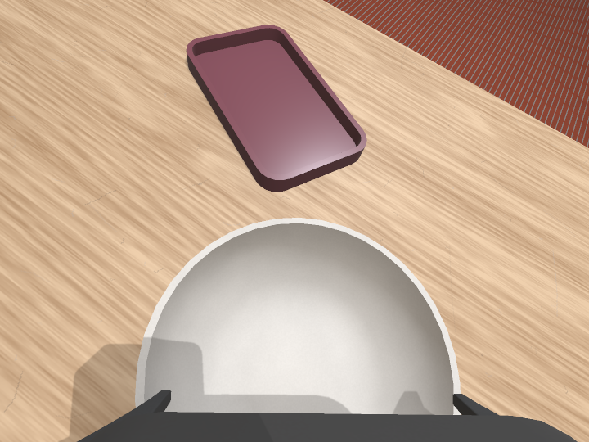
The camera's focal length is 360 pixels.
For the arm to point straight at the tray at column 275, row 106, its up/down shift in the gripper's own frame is 14.8 cm up.
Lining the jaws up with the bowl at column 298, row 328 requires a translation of 0.4 cm to the left and 1.2 cm up.
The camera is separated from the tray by 25.0 cm.
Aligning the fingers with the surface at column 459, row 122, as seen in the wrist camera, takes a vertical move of 14.5 cm up.
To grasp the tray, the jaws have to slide left.
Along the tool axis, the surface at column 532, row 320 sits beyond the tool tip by 7.5 cm.
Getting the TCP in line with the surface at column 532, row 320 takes 13.4 cm to the right and 0.8 cm up.
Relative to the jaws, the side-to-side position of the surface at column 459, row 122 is 12.5 cm to the right.
